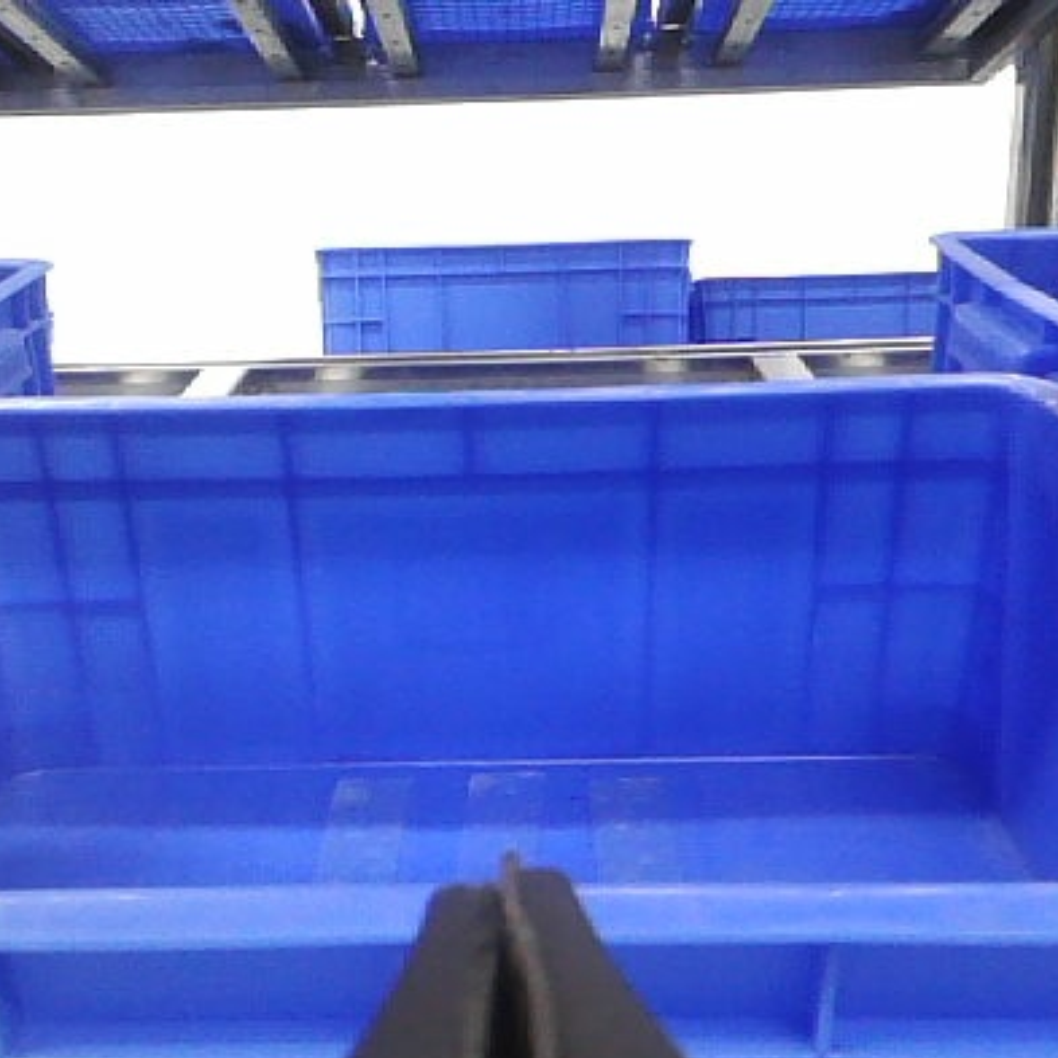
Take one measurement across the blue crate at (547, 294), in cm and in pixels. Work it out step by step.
True size ≈ 42.3 cm
Edges: (325, 302), (688, 292)
Apparent size = √((688 − 325)² + (302 − 292)²) = 363 px
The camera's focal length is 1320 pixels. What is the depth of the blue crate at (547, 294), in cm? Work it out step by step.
Distance from the camera = focal length × true size / apparent size = 1320 × 42.3 / 363 = 153.8 cm
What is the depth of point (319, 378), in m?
1.188
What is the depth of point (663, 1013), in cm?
22.0
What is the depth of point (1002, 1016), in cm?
21.9
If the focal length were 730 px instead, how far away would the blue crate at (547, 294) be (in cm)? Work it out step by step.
Distance from the camera = focal length × true size / apparent size = 730 × 42.3 / 363 = 85.1 cm
